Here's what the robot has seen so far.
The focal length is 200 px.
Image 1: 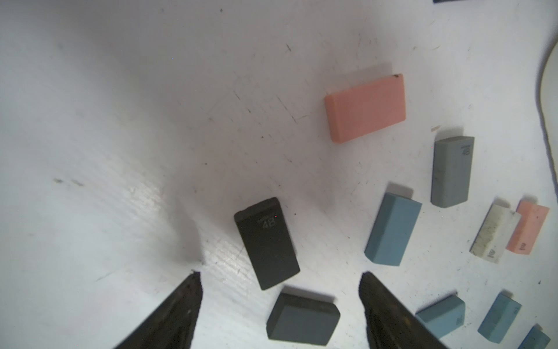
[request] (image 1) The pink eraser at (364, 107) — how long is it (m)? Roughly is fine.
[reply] 0.05 meters, roughly.
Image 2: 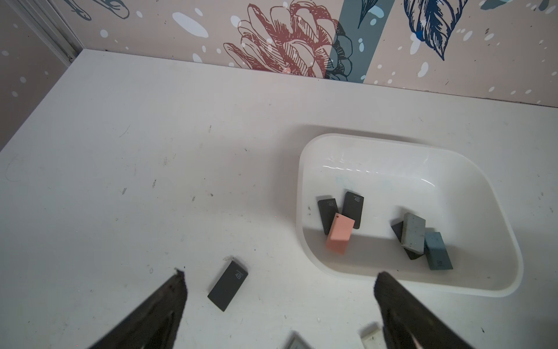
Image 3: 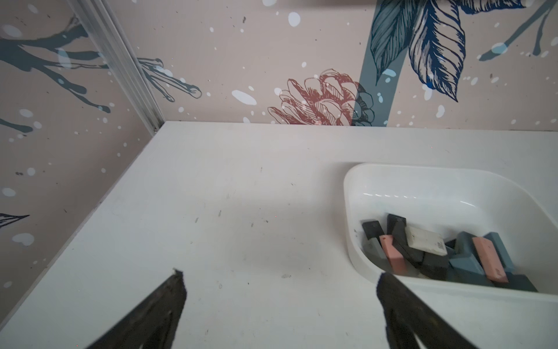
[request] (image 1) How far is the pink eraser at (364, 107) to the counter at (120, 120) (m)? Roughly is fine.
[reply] approx 0.12 meters
